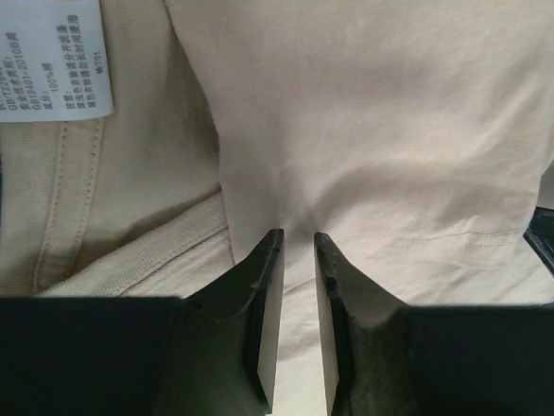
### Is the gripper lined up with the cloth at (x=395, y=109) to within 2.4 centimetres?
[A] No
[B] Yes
A

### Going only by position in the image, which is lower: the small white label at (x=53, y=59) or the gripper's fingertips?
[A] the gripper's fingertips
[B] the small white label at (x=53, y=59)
A

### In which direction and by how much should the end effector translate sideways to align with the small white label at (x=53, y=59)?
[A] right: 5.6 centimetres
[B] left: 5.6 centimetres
B

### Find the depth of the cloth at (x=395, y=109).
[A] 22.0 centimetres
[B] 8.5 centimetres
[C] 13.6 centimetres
C

